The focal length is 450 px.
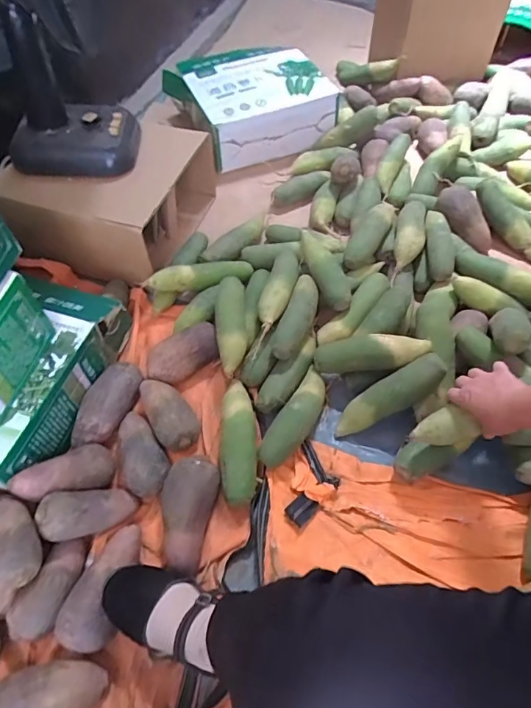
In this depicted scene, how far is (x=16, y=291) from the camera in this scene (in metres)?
0.63

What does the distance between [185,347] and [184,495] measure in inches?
10.83

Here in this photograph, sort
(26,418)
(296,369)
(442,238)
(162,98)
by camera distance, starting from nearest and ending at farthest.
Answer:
1. (26,418)
2. (296,369)
3. (442,238)
4. (162,98)

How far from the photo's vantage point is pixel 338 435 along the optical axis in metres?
0.79

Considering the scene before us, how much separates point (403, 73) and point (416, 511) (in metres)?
1.33

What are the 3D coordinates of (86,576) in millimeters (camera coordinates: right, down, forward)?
(-236, 293, 595)

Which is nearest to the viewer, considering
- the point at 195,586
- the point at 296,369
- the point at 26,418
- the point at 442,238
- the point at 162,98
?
the point at 195,586

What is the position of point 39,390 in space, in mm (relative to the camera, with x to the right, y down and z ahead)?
(-341, 55, 681)

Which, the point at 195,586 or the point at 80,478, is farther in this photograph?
the point at 80,478

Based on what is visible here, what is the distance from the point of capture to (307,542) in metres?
0.68

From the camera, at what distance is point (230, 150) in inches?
48.66

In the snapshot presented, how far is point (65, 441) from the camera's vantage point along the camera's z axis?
0.76 m

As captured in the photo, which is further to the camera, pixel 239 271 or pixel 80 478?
pixel 239 271

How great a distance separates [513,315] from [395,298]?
19.7 cm

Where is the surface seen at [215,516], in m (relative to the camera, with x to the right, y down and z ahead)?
(-0.078, 0.250, 0.697)

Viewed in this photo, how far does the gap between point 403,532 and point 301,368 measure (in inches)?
12.32

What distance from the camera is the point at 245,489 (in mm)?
690

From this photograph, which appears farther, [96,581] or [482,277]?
[482,277]

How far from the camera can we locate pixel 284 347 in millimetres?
792

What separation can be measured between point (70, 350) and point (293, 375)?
0.37 m

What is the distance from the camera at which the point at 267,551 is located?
26.44 inches

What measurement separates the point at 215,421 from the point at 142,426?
4.86 inches

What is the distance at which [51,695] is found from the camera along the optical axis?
52.4 centimetres
